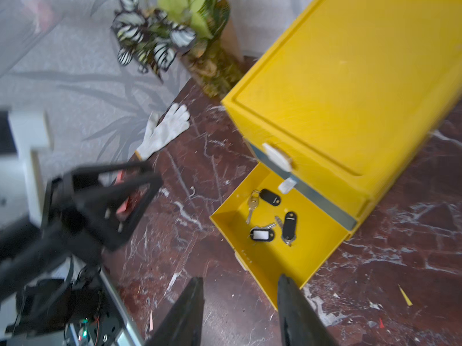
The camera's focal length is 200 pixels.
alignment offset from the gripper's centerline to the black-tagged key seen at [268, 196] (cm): right by 6, down by 13
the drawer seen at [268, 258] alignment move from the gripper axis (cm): right by 5, down by 20
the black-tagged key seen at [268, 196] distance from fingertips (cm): 31
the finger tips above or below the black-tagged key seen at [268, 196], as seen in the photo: below
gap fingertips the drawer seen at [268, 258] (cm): 29
